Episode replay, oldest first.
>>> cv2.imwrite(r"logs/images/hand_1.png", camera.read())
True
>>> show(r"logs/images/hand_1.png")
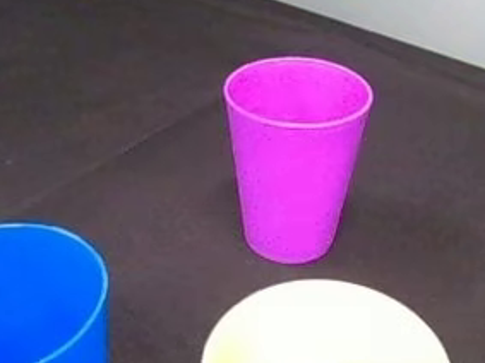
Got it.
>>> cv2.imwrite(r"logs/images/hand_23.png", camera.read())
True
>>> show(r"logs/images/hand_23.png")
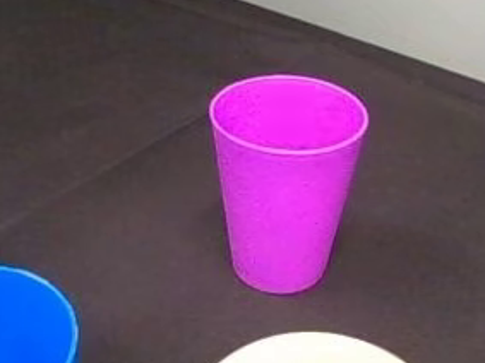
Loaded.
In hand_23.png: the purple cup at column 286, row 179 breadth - 0.054m
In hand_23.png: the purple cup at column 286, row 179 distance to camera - 0.256m
